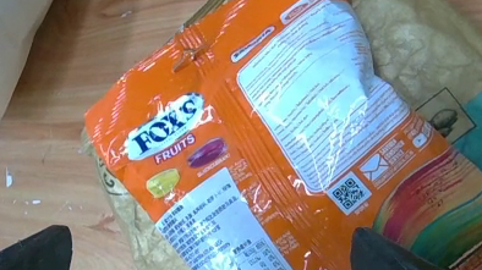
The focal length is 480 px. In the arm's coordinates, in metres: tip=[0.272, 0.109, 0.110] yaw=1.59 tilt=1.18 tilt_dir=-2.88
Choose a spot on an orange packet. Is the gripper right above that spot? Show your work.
Orange packet: pixel (258, 137)
Going straight down, the gripper lands at: (266, 249)
Offset right in the picture ≈ 0.001 m
Offset up in the picture ≈ 0.043 m
Picture right, in the arm's axes = (cos(yaw), sin(yaw)) = (cos(1.59), sin(1.59)) = (-0.019, 1.000)
Picture up, in the arm's axes = (-sin(yaw), cos(yaw)) = (-1.000, -0.019)
Move = offset right · picture right + offset up · picture up = 0.001 · (-0.019, 1.000) + 0.043 · (-1.000, -0.019) = (-0.043, 0.000) m
New position = tip + move = (0.272, 0.109) + (-0.043, 0.000) = (0.229, 0.109) m
Distance to move = √((-0.043)² + 0.000²) = 0.043 m
Lined up (within 0.02 m)? 0.043 ≥ 0.02, so no
